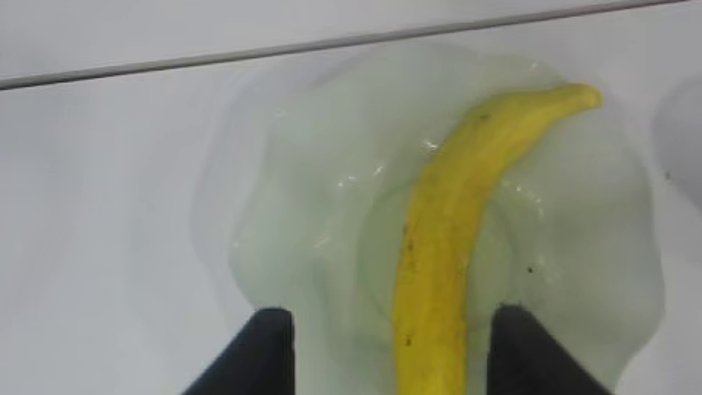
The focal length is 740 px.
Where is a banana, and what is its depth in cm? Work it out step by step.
Location: (499, 129)
Edge pixels: (397, 389), (531, 92)
Apparent size = sqrt((531 - 397)**2 + (389 - 92)**2) = 326 px
Real size ~ 16.8 cm
Depth = focal length * real size / apparent size = 740 * 16.8 / 326 = 38.1 cm
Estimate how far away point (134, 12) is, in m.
0.453
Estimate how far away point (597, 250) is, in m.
0.408
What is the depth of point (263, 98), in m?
0.444
